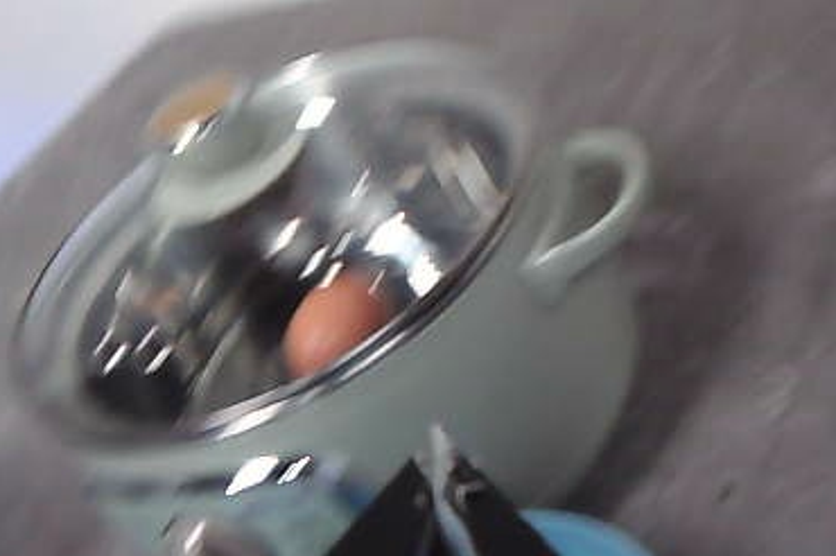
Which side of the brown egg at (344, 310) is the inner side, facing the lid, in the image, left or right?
Left
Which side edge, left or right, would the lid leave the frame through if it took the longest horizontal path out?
Right
